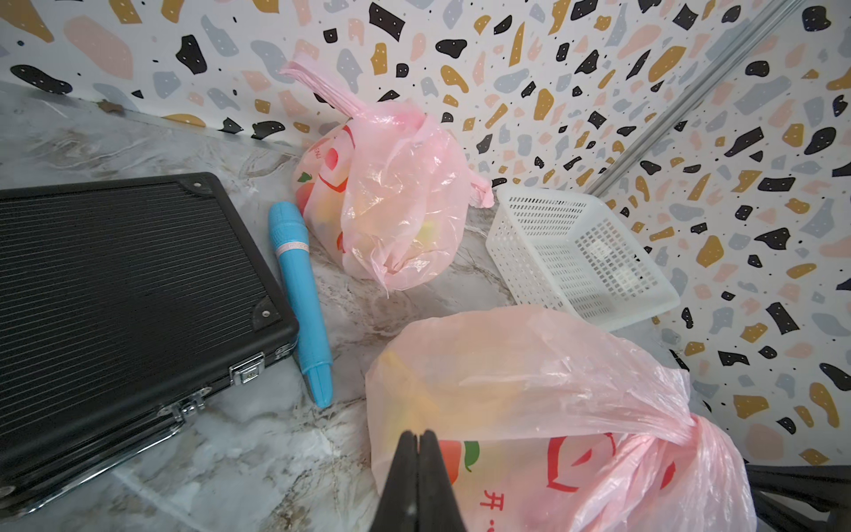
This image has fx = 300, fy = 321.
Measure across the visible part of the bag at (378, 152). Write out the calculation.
Actual size ≈ 19.0 cm
Edges: (308, 227), (419, 110)
Size in pixels = √((419 - 308)² + (227 - 110)²) = 161 px
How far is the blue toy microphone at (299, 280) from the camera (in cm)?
33.0
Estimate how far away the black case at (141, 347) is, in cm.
24.9
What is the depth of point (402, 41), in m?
0.436
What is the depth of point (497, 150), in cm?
64.8
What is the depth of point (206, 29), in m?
0.359
